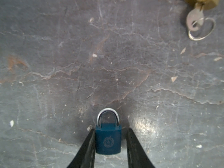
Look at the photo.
Range to the small blue padlock at x=108, y=139? -> 8.6 cm
Distance, the small blue padlock at x=108, y=139 to the spot at pixel x=36, y=97? -> 7.9 cm
Could you estimate how far the spot at pixel x=51, y=153 is from the camera? -> 10.3 cm
Compute the depth of the spot at pixel x=130, y=37 in camera coordinates. -> 8.3 cm
